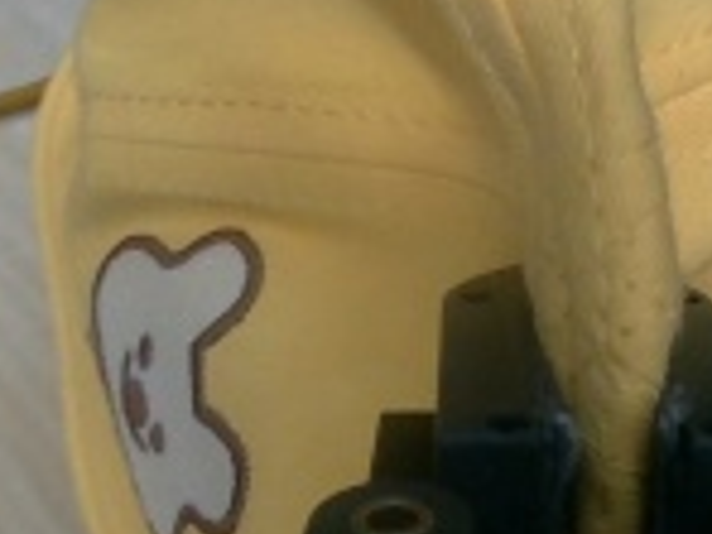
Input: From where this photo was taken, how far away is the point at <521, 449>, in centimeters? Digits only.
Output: 8
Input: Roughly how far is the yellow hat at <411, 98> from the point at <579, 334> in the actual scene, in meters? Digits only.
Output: 0.04
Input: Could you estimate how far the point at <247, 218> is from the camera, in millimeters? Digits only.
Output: 137
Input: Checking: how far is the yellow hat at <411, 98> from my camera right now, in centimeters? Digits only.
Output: 12
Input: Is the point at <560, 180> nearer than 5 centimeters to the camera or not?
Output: No.
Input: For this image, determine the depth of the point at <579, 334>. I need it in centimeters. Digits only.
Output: 9
